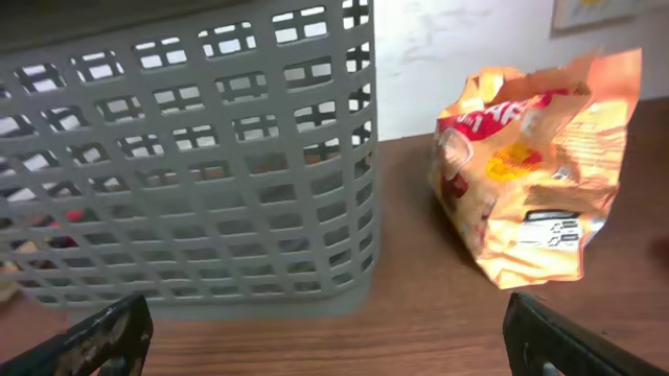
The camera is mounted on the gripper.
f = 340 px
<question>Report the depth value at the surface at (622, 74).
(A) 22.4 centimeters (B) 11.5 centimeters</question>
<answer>A</answer>
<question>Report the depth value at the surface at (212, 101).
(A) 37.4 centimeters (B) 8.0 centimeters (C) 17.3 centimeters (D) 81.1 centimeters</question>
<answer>C</answer>
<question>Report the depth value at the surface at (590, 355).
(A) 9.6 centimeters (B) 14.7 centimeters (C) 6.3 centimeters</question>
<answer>C</answer>
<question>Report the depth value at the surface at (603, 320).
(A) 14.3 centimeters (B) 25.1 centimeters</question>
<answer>B</answer>
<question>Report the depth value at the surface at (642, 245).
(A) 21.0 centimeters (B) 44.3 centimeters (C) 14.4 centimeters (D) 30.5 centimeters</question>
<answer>D</answer>
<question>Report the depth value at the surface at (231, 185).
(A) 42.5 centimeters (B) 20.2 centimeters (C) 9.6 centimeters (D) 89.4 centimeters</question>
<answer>B</answer>
